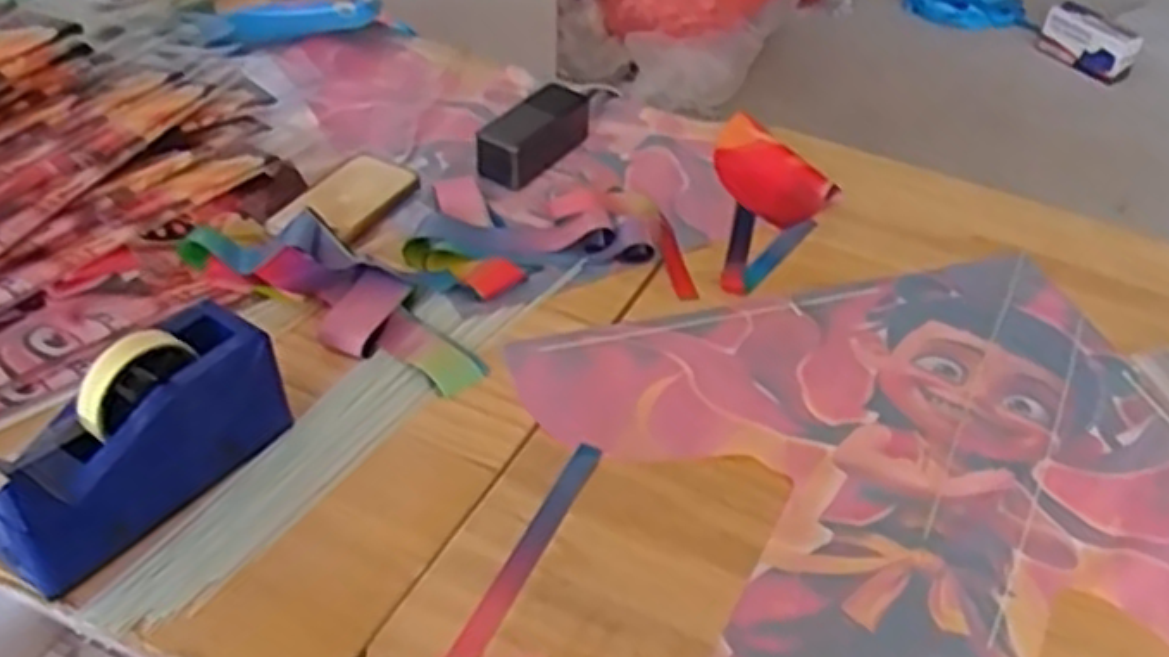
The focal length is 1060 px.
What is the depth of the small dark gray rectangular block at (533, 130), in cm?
108.8
